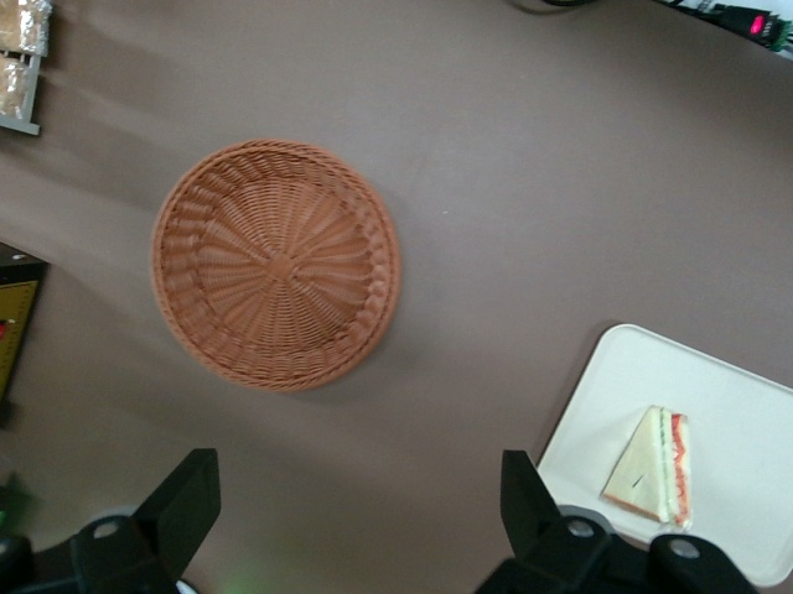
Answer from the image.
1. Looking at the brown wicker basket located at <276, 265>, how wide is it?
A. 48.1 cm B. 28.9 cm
B. 28.9 cm
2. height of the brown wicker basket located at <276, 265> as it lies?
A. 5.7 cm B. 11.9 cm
A. 5.7 cm
